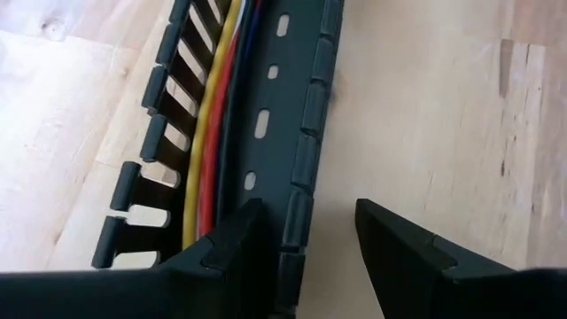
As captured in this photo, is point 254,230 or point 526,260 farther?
point 526,260

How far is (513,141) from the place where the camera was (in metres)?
0.120

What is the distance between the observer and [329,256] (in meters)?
0.114

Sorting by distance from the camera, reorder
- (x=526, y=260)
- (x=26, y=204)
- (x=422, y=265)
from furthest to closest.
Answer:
(x=26, y=204)
(x=526, y=260)
(x=422, y=265)

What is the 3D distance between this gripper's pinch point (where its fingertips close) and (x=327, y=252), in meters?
0.019

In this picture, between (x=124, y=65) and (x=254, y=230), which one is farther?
(x=124, y=65)

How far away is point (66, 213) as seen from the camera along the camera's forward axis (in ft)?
0.418

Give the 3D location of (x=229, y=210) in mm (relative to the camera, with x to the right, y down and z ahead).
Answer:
(-21, 19, 110)

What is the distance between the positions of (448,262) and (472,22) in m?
0.128

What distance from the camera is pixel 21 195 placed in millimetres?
131

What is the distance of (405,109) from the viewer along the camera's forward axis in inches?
5.01

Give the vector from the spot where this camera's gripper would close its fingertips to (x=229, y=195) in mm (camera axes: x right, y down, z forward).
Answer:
(-32, -6, 2)

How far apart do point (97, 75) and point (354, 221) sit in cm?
14.4

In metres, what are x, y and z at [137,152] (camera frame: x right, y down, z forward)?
(-0.068, -0.004, 0.132)

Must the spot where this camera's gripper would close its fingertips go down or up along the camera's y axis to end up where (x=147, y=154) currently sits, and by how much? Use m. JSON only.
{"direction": "up", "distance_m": 0.022}

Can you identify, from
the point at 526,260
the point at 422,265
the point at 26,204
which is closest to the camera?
the point at 422,265

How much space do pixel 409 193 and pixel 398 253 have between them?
5.0cm

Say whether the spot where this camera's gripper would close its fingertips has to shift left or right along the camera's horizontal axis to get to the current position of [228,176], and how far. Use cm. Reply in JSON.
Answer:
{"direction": "left", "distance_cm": 3.3}

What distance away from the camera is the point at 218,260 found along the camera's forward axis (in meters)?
0.061

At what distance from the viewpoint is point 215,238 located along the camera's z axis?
0.071 m

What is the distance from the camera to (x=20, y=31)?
6.10 inches

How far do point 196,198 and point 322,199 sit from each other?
5.1 cm

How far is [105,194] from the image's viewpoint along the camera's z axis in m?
0.128

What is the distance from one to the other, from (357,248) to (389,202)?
23 mm

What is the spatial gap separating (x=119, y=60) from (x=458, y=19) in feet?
0.556

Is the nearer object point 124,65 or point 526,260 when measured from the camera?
point 526,260

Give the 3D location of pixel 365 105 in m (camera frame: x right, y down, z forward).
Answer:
(0.036, -0.026, 0.129)
